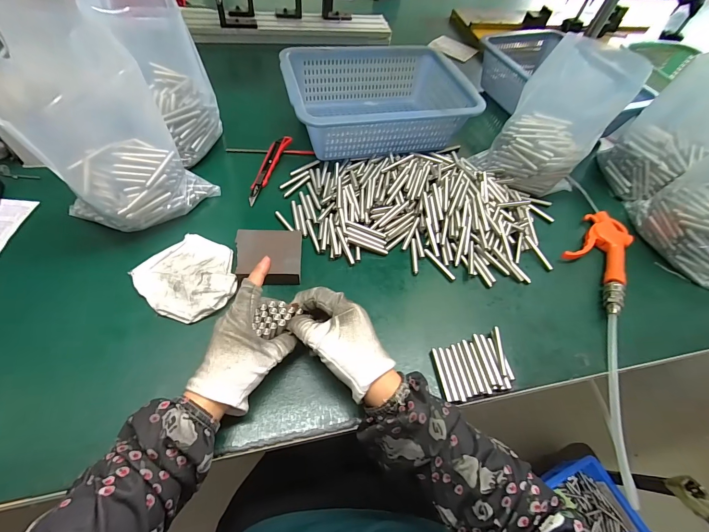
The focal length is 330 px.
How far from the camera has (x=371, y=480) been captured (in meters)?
0.43

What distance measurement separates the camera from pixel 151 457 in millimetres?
242

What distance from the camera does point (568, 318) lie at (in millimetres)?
424

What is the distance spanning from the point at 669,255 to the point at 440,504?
0.51m

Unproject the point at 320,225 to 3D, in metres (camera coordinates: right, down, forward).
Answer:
(-0.048, -0.057, 0.466)

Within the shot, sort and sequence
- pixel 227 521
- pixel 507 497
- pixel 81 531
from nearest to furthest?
pixel 81 531
pixel 507 497
pixel 227 521

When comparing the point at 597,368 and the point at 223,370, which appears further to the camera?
the point at 597,368

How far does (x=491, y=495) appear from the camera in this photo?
265 millimetres

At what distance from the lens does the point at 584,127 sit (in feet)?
1.64

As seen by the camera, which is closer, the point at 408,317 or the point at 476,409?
the point at 408,317

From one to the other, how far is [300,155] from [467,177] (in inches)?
12.70

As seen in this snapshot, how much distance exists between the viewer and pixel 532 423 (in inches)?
42.82

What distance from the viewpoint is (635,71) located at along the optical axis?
437 millimetres

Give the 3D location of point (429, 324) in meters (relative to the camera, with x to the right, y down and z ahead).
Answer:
(0.092, 0.072, 0.402)

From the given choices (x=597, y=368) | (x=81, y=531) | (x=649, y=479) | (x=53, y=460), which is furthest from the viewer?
(x=649, y=479)

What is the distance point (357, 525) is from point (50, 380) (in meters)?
0.37

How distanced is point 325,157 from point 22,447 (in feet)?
1.64

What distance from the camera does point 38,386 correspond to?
33.8 cm

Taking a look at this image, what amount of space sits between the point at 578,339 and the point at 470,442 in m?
0.23

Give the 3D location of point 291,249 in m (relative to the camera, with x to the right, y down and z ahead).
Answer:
(-0.080, -0.020, 0.416)

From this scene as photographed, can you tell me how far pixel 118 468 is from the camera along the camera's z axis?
0.24 metres

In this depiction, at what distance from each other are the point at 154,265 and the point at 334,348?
259 millimetres

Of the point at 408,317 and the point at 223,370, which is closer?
the point at 223,370
